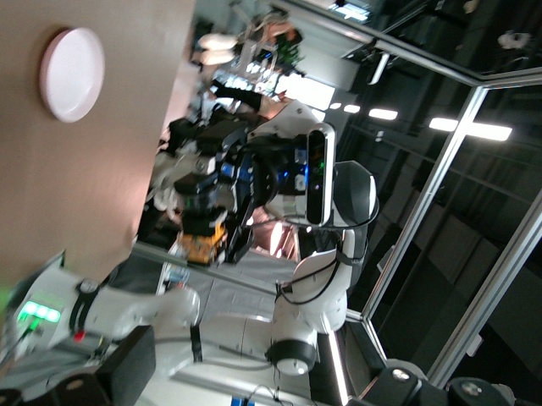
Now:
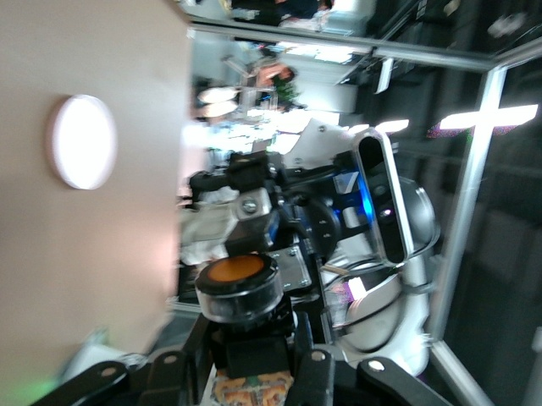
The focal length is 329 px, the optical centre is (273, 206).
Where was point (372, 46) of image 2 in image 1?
[374, 37]
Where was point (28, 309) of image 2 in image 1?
out of view
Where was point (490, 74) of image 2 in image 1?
[474, 92]
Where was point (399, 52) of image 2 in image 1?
[398, 49]
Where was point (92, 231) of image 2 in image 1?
[69, 160]
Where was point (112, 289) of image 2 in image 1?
[79, 218]
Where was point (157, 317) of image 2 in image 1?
[117, 251]
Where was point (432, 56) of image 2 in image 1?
[427, 61]
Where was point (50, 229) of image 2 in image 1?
[29, 152]
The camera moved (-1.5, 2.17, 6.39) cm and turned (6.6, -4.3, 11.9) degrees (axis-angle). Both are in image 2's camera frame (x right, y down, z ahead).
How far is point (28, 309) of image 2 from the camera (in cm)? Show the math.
Same point in image 1: out of view, so can't triangulate
Estimated depth ~ 56.4 cm
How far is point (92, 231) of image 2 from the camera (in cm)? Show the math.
Same point in image 1: (69, 160)
Lens distortion: small
With the camera's turn undone = (69, 160) rotated by (-6.6, 4.3, -11.9) degrees = (101, 238)
Parallax in x = 101 - 92 = 9 px, too small to triangulate
Estimated depth ~ 73.0 cm
